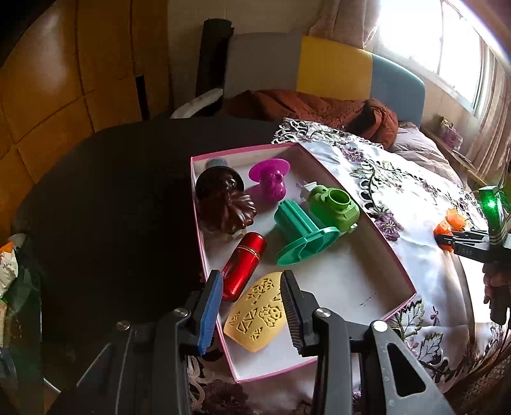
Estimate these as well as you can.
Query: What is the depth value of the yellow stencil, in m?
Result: About 0.137 m
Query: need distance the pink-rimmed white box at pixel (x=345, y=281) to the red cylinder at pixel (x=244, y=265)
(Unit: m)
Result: About 0.106 m
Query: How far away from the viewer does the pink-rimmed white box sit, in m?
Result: About 0.181 m
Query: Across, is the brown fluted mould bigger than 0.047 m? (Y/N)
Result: Y
